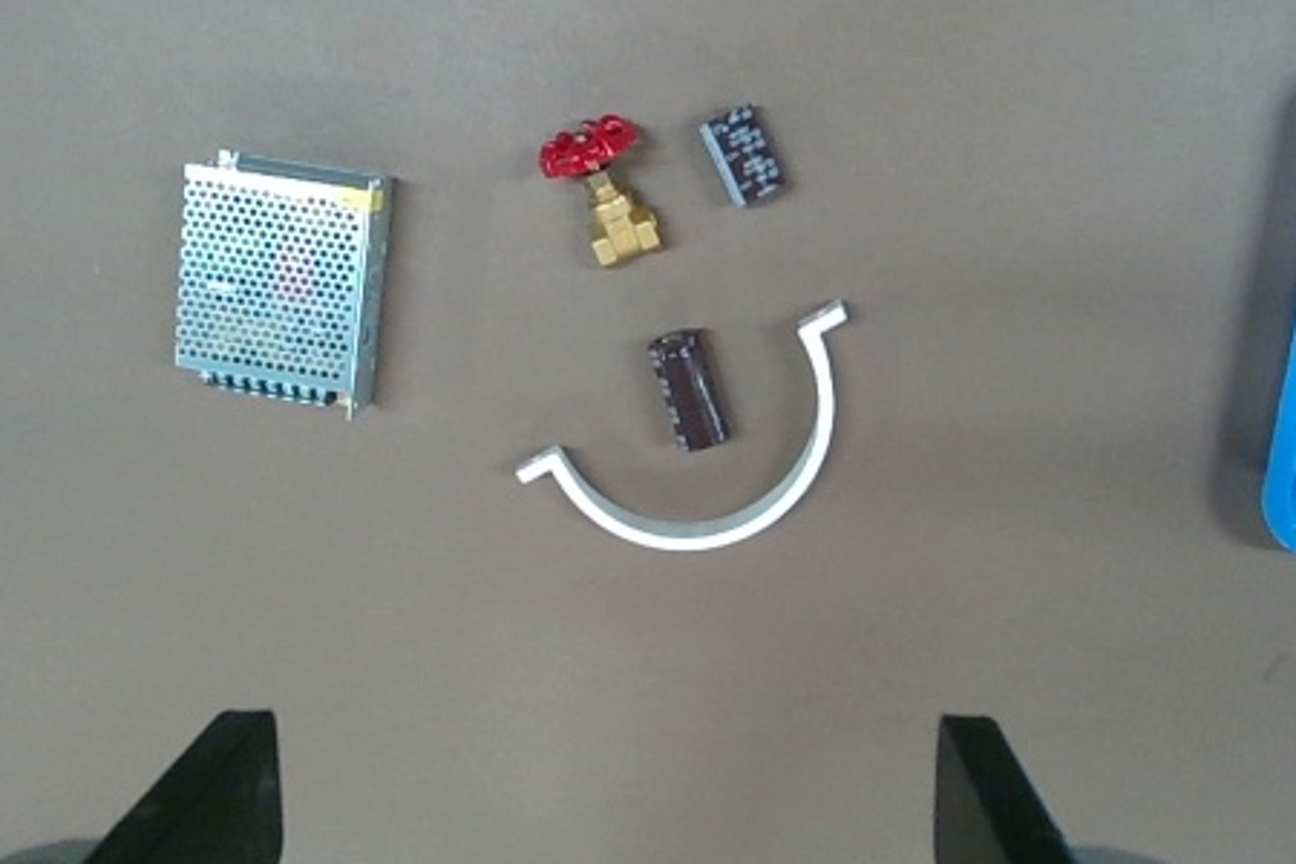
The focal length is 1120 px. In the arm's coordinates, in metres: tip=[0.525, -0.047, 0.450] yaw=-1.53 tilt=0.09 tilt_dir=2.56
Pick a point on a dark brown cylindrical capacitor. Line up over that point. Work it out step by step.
Dark brown cylindrical capacitor: pixel (678, 355)
Spot straight below the gripper: (700, 338)
Gap right in the image: about -0.011 m
Gap up in the image: about -0.008 m
Image right, in the arm's axes = (cos(yaw), sin(yaw)) = (cos(-1.53), sin(-1.53)) = (0.041, -0.999)
Image up, in the arm's axes = (-sin(yaw), cos(yaw)) = (0.999, 0.041)
Move = gap right * image right + gap up * image up = -0.011 * (0.041, -0.999) + (-0.008) * (0.999, 0.041) = (-0.008, 0.011) m
Goal = tip + move = (0.525, -0.047) + (-0.008, 0.011) = (0.517, -0.036) m
Distance to move = sqrt((-0.008)^2 + 0.011^2) = 0.014 m
Lined up before the move (within 0.02 m)? 0.014 < 0.02, so yes
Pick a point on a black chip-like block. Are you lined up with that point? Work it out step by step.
Black chip-like block: pixel (735, 139)
Spot straight below the gripper: (700, 338)
Gap right in the image: about 0.020 m
Gap up in the image: about 0.104 m
Image right, in the arm's axes = (cos(yaw), sin(yaw)) = (cos(-1.53), sin(-1.53)) = (0.041, -0.999)
Image up, in the arm's axes = (-sin(yaw), cos(yaw)) = (0.999, 0.041)
Move = gap right * image right + gap up * image up = 0.020 * (0.041, -0.999) + 0.104 * (0.999, 0.041) = (0.105, -0.016) m
Goal = tip + move = (0.525, -0.047) + (0.105, -0.016) = (0.630, -0.063) m
Distance to move = sqrt(0.105^2 + (-0.016)^2) = 0.106 m
Lined up (within 0.02 m)? 0.106 >= 0.02, so no
